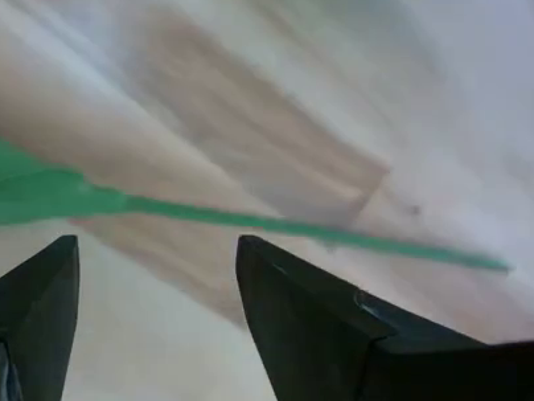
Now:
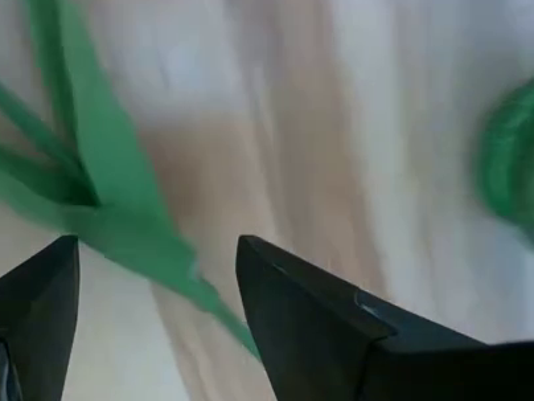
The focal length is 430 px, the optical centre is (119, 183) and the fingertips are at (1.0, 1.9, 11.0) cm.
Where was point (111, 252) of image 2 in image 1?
out of view
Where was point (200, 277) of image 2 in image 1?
[92, 186]
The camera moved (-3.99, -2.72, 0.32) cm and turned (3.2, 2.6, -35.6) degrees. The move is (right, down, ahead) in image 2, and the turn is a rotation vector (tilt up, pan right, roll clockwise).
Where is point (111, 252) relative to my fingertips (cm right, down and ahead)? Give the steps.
Match in image 1: out of view, so can't triangulate
Estimated depth ~ 12.5 cm
Right of the camera = (x - centre x) * depth / focal length = (111 - 119) * 12.5 / 430 = -0.2 cm
Down from the camera = (y - centre y) * depth / focal length = (252 - 183) * 12.5 / 430 = 2.0 cm
From the fingertips = (right, down, depth) - fingertips = (-0.2, 2.0, 12.5) - (1.0, 1.9, 11.0) = (-1.2, 0.1, 1.5) cm
Between the fingers? maybe
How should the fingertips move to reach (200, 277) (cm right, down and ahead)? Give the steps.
Match in image 1: (92, 186)
Lens distortion: small
With the camera's turn undone = (92, 186) rotated by (-3.2, -2.6, 35.6) degrees = (70, 186)
Disparity in x = 70 - 200 = -130 px
Pixels from centre = 70 - 119 = -49 px
Depth = (focal length * move right - pixels from centre * move ahead) / disparity = (430 * (-3.99) - (-49) * 0.32) / (-130) = (-1715.7 - (-15.68)) / (-130) = -1700.02 / (-130) = 13.1 cm
Right of the camera = (x - centre x) * depth / focal length = (200 - 119) * 13.1 / 430 = 2.5 cm
Down from the camera = (y - centre y) * depth / focal length = (277 - 183) * 13.1 / 430 = 2.9 cm
From the fingertips = (right, down, depth) - fingertips = (2.5, 2.9, 13.1) - (1.0, 1.9, 11.0) = (1.5, 1.0, 2.1) cm
Between the fingers? no
